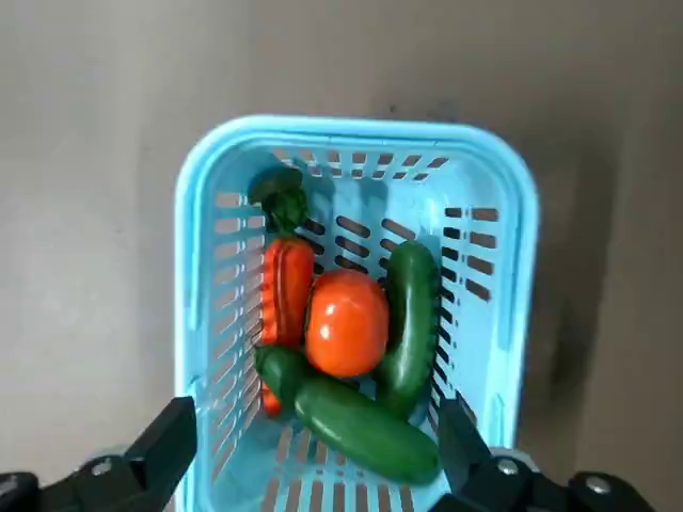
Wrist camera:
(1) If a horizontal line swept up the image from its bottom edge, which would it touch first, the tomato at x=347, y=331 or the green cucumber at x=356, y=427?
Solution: the green cucumber
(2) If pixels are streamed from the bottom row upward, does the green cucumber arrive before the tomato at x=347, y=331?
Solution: yes
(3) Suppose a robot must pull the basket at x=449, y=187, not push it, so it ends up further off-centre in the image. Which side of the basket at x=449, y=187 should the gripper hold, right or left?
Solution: right
